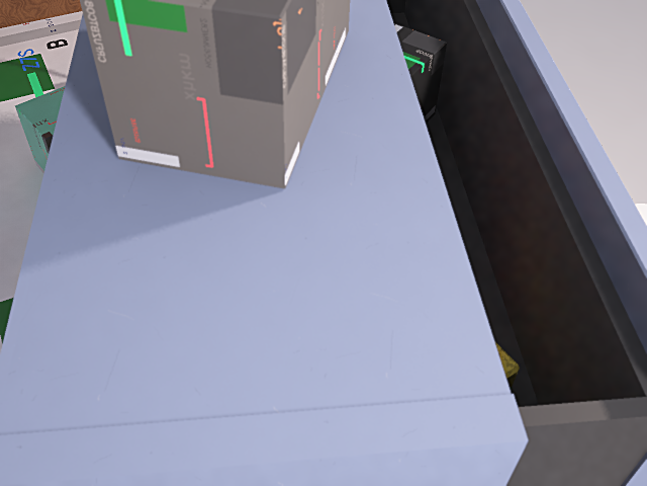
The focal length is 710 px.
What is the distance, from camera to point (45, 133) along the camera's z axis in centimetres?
66.0

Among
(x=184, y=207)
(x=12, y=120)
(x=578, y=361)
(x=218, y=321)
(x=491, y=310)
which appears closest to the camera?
(x=218, y=321)

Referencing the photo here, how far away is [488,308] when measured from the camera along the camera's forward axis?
424 mm

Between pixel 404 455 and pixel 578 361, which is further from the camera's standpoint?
pixel 578 361

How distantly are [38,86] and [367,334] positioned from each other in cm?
72.7

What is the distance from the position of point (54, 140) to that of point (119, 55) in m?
0.067

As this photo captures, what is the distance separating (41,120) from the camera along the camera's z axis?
672 mm

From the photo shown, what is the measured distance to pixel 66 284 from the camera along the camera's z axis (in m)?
0.248

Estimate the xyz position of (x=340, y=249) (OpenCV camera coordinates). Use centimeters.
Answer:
(0.6, 0.2, 26.2)

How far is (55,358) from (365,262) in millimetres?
109

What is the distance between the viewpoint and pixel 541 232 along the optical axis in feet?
1.191

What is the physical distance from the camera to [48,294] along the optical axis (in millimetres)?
245

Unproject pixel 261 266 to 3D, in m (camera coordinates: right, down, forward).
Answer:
(-0.022, 0.009, 0.255)

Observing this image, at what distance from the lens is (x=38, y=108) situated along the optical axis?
2.246ft

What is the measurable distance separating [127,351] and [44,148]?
1.645 ft

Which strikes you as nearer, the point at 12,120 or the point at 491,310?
the point at 491,310

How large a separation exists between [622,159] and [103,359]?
6.324 ft

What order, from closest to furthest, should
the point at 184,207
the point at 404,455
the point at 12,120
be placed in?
the point at 404,455 < the point at 184,207 < the point at 12,120

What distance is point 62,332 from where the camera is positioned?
234mm

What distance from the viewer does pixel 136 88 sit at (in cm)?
26.2

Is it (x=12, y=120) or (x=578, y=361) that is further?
(x=12, y=120)

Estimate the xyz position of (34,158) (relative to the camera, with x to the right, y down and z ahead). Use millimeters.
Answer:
(-297, -87, 733)

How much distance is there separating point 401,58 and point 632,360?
0.569 feet
